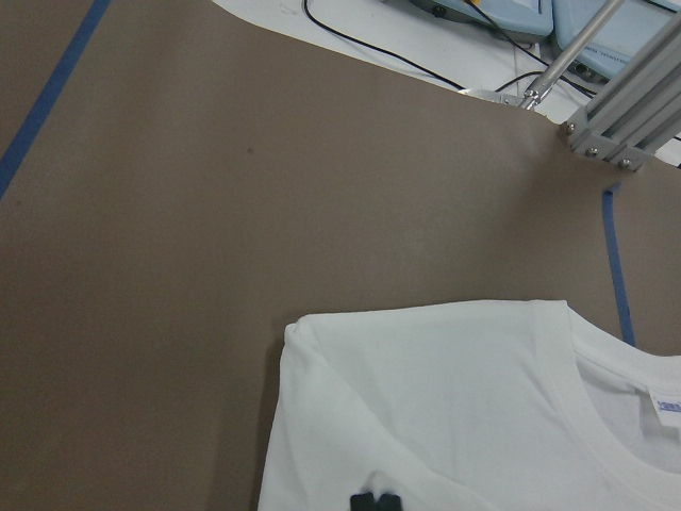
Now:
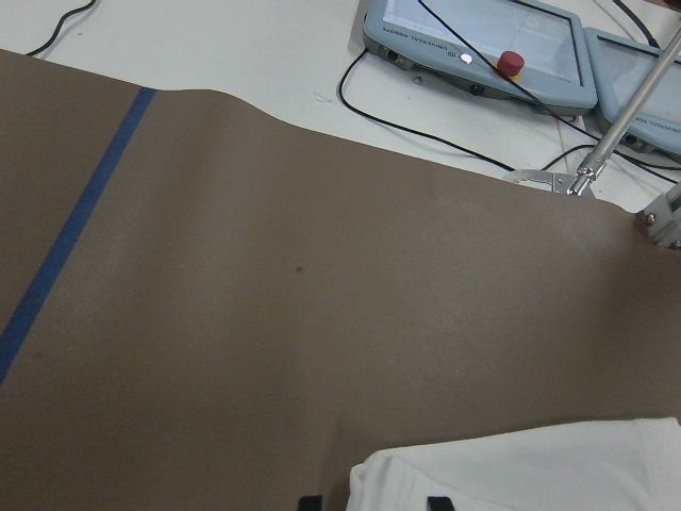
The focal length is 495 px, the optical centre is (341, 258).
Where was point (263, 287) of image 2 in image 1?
[217, 162]
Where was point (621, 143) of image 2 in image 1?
[571, 71]
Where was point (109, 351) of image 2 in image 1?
[80, 204]
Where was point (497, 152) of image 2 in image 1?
[453, 73]
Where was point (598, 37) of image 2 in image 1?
out of view
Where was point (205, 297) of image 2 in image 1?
[166, 166]
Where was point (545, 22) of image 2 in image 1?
out of view
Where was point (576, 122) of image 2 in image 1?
[532, 50]
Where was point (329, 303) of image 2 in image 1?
[275, 180]
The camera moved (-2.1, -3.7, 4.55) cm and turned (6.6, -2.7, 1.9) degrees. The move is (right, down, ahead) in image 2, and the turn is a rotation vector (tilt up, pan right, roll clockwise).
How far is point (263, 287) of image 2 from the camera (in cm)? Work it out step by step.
Same point in image 1: (217, 162)
Lens distortion: small
With the camera's turn undone = (217, 162) rotated by (-6.6, 2.7, -1.9) degrees = (241, 224)
Parallax in y = 224 − 287 = -63 px
Pixels from centre = 224 − 258 = -34 px
Depth = (focal length × move down − pixels from centre × move ahead) ÷ parallax = (495 × (-3.7) − (-34) × 4.55) ÷ (-63) = (-1831.5 − (-154.7)) ÷ (-63) = -1676.8 ÷ (-63) = 26.6 cm
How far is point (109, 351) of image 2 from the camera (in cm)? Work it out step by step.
Same point in image 1: (80, 204)
Lens distortion: small
With the camera's turn undone = (80, 204) rotated by (-6.6, 2.7, -1.9) degrees = (110, 270)
Parallax in y = 270 − 351 = -81 px
Pixels from centre = 270 − 258 = 12 px
Depth = (focal length × move down − pixels from centre × move ahead) ÷ parallax = (495 × (-3.7) − 12 × 4.55) ÷ (-81) = (-1831.5 − 54.6) ÷ (-81) = -1886.1 ÷ (-81) = 23.3 cm
